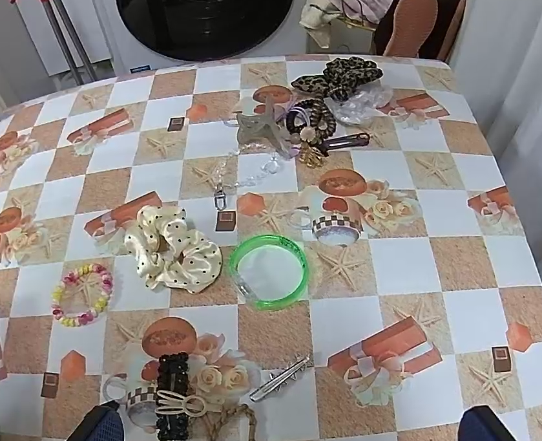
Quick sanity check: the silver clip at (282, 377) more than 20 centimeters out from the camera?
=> Yes.
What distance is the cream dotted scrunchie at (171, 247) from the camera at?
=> 37.4 centimeters.
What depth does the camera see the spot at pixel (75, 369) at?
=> 33.3 centimeters.
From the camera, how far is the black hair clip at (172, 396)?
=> 30.0 centimeters.
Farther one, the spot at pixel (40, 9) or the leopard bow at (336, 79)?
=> The spot at pixel (40, 9).
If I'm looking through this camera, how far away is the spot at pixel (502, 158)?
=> 65.5 centimeters.
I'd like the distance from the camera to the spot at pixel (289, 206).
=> 42.5 centimeters.
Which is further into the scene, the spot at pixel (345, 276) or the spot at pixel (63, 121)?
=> The spot at pixel (63, 121).
